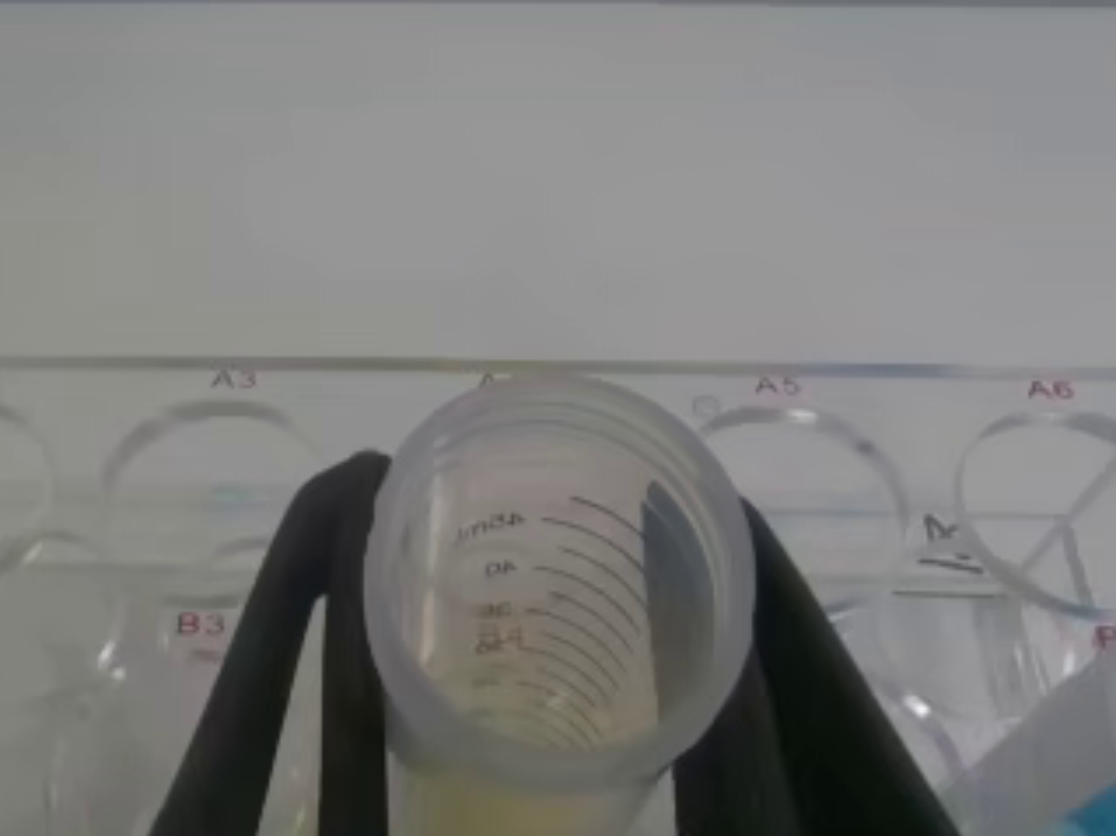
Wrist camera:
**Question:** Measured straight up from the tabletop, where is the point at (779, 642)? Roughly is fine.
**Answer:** Its height is 4 inches.

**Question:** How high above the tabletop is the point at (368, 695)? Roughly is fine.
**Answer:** Its height is 4 inches.

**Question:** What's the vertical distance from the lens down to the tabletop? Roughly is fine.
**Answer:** It's 8 inches up.

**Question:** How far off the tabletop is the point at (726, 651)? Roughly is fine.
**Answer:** It's 4 inches up.

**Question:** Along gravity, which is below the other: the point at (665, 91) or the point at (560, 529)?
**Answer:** The point at (665, 91) is lower.

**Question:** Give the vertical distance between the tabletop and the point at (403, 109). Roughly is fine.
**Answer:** Its height is 0 inches.

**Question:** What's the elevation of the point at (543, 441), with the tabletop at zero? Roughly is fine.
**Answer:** Its height is 4 inches.

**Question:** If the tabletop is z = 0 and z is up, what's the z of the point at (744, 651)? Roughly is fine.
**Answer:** It's 4 inches up.

